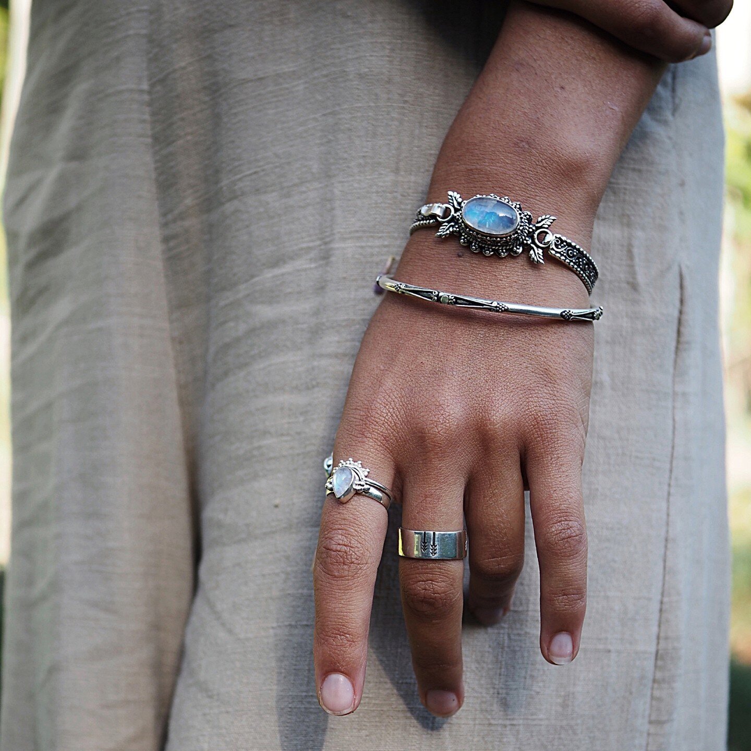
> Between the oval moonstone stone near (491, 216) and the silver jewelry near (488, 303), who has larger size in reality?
the silver jewelry
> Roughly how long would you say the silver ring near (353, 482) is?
roughly 2.2 centimetres
